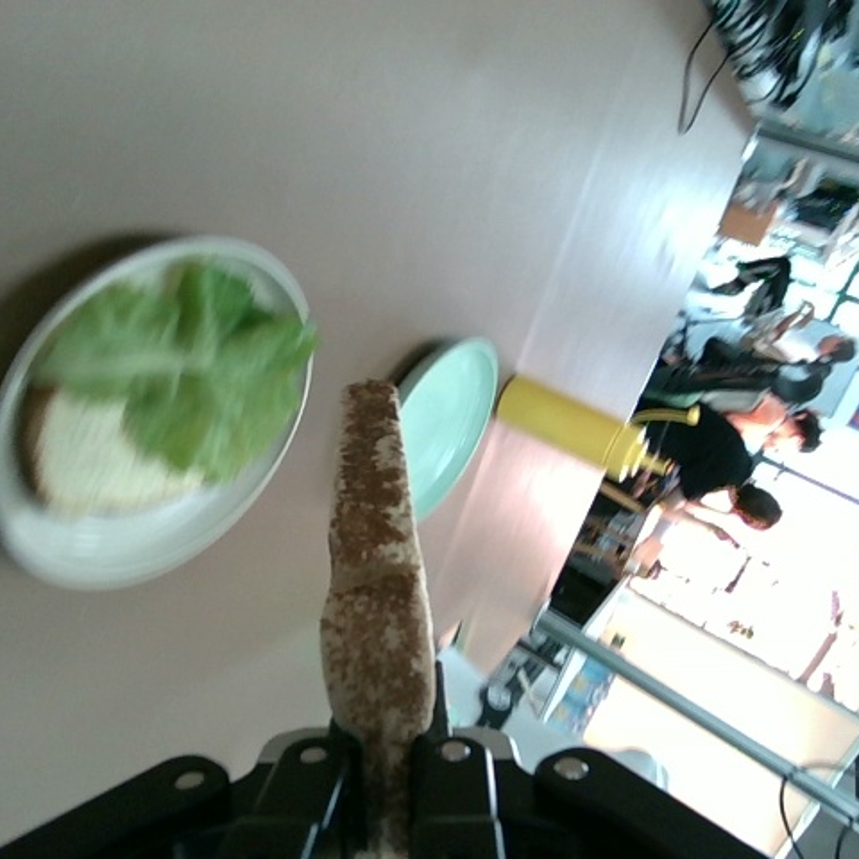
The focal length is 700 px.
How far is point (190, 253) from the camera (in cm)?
34.4
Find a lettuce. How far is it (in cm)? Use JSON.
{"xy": [204, 365], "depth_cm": 37.9}
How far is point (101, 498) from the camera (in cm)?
36.3
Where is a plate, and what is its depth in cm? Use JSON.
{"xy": [450, 389], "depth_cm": 69.5}
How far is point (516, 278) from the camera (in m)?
0.729
